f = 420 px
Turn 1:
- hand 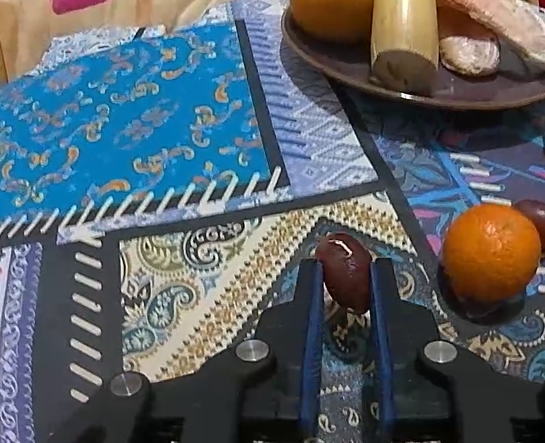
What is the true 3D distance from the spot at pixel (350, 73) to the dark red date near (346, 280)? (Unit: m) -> approx 0.143 m
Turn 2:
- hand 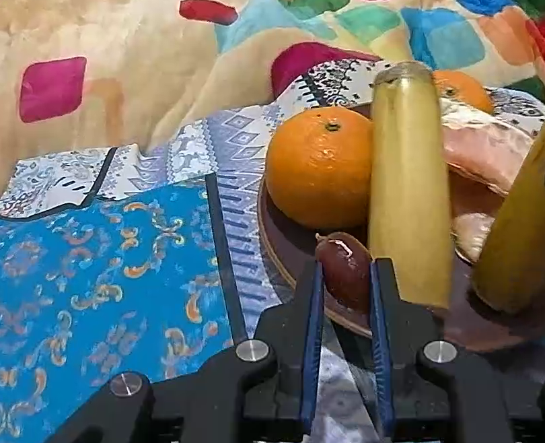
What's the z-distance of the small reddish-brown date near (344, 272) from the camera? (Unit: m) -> Looks like 0.120 m.
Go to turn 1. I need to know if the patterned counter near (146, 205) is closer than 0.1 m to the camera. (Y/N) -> N.
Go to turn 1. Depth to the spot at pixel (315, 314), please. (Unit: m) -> The spot at pixel (315, 314) sits about 0.098 m away.
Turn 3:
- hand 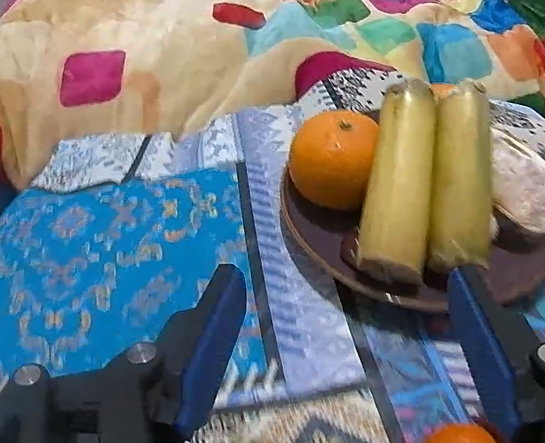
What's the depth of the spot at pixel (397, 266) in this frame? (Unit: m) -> The spot at pixel (397, 266) sits about 0.192 m away.
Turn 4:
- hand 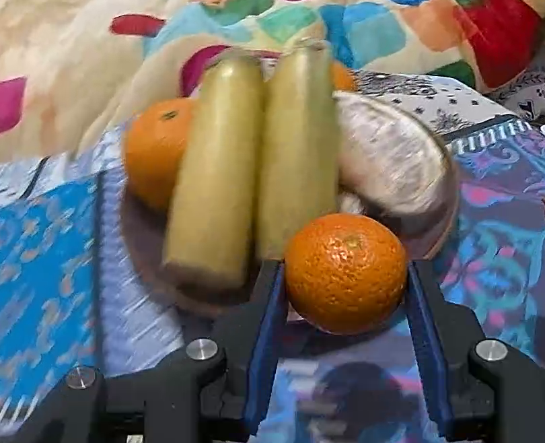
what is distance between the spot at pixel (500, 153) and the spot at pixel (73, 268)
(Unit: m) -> Roughly 0.287 m in a straight line.
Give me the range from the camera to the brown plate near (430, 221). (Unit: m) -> Looks like 0.193 m.
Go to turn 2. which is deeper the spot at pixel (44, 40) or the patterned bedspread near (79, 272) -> the spot at pixel (44, 40)
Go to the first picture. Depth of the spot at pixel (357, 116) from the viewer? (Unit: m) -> The camera is 0.211 m from the spot at pixel (357, 116).
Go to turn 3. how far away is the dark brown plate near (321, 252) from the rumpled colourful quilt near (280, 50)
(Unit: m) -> Around 0.303 m.
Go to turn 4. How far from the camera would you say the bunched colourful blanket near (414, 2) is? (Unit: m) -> I'd say 0.553 m.
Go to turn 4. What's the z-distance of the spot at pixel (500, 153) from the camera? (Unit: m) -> About 0.253 m from the camera.
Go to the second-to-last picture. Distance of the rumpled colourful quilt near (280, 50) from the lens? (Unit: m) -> Looks like 0.445 m.
